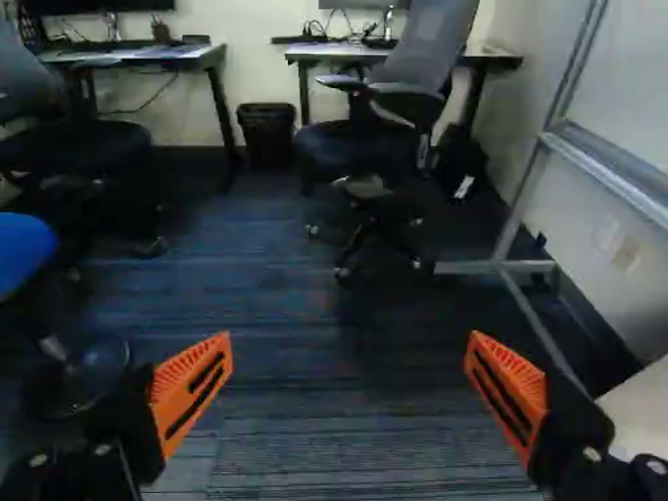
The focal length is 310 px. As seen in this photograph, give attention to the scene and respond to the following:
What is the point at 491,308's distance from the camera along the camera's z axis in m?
1.292

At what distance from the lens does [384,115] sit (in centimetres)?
146.9

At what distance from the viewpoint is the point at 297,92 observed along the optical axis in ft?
7.375

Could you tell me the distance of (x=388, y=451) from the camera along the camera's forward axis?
871 mm

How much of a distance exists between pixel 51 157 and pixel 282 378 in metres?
1.210

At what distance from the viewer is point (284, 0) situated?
76.04 inches

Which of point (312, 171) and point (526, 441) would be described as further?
point (312, 171)

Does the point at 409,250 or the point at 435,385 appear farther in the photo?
the point at 409,250

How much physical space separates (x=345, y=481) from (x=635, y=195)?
0.992 m

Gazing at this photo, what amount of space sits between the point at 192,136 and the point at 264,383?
6.967ft

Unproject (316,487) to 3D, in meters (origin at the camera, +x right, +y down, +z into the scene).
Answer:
(-0.049, 0.642, 0.806)

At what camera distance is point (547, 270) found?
1378 mm

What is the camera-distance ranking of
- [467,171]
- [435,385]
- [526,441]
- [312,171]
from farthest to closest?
[467,171] > [312,171] > [435,385] > [526,441]

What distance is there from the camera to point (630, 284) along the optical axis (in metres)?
1.013

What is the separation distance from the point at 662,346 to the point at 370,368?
2.966 feet

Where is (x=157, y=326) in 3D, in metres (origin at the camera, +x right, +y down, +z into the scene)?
(-0.702, 0.305, 1.237)

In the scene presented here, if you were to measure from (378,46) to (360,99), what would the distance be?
57.9 cm

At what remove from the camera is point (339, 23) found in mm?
1989

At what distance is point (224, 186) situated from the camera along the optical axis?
6.940 feet

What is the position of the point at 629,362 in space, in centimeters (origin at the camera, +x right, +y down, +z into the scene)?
(99.9, 37.8, 99.5)

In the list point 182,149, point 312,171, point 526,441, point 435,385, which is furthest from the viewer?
point 182,149

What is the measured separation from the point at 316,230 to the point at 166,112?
5.147ft
